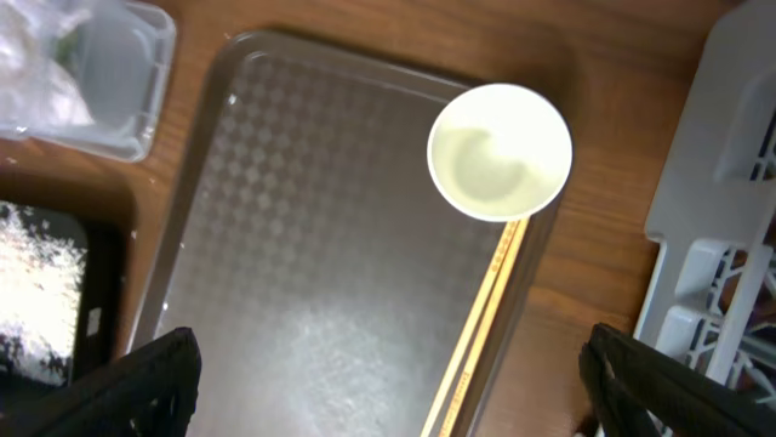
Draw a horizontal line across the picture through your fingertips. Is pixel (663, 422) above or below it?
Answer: below
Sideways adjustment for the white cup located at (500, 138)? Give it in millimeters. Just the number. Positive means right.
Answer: 67
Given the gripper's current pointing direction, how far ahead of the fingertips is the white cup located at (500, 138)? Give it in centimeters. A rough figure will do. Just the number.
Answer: 16
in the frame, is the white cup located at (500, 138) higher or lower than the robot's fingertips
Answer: higher
